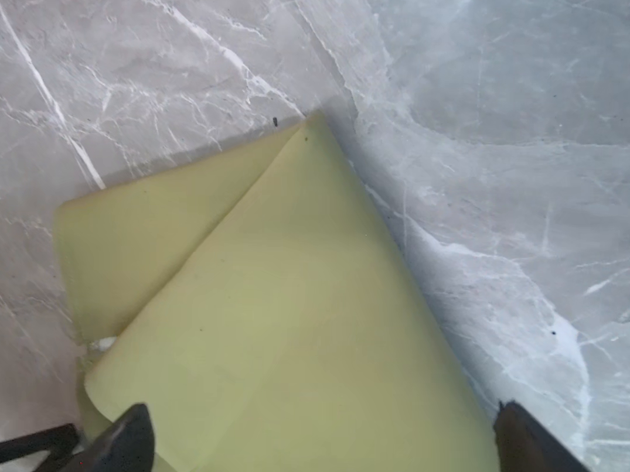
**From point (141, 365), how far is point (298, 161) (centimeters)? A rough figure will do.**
~14 cm

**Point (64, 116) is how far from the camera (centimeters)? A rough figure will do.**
About 31 cm.

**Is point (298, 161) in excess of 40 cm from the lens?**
no

